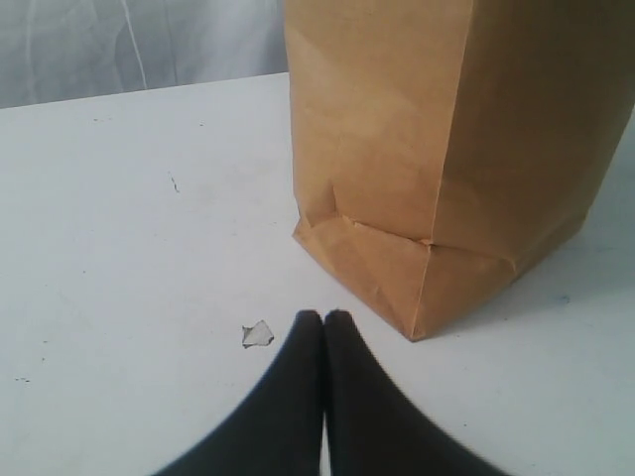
**Relative to the camera, is the spot at column 533, row 437 farther off than the spot at column 516, row 295?
a) Yes
b) No**
b

**How much is the distance from the spot at column 81, row 293 to the spot at column 389, row 208?
a) 218 mm
b) 145 mm**
a

**Of the spot at column 492, row 288 and the spot at column 39, row 403, which lies nearer to the camera?
a) the spot at column 39, row 403
b) the spot at column 492, row 288**
a

**Find the distance between the spot at column 381, row 299 and the camera.
a) 145 mm
b) 334 mm
c) 220 mm**
b

